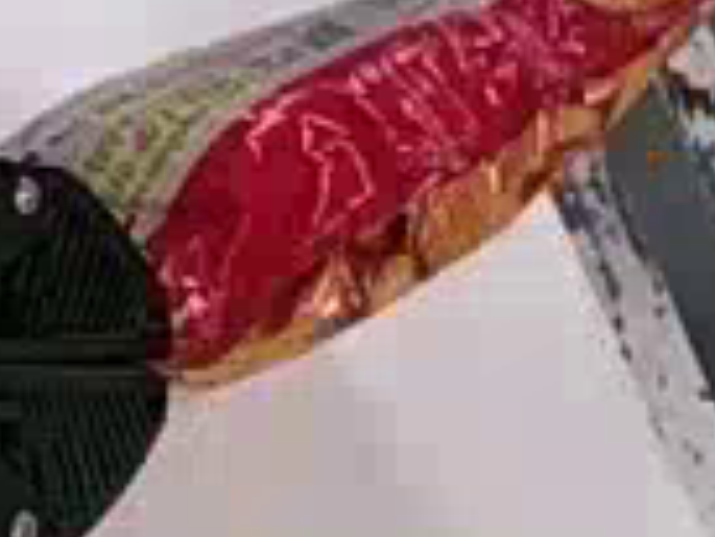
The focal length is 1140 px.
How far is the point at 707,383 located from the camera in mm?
2118

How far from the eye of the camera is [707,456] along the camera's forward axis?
2.013 meters

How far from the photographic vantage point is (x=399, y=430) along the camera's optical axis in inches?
18.82

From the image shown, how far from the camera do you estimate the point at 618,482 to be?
55.8 cm

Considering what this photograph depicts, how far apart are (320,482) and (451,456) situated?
75 millimetres

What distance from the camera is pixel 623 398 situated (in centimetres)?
58.9

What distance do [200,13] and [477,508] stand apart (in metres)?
0.244

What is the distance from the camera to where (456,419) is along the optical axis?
50.2cm

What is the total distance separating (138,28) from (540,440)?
0.254 metres

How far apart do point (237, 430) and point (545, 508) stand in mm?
165

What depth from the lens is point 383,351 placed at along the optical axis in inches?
19.33

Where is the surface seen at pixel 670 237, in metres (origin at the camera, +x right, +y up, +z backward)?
(0.638, 0.064, -2.258)

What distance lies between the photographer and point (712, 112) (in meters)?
2.621

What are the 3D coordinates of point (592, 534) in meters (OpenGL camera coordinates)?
(0.113, -0.128, -0.529)

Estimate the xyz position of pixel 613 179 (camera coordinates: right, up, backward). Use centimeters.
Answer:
(50.4, 17.3, -219.8)

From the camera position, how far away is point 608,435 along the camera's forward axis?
570 mm
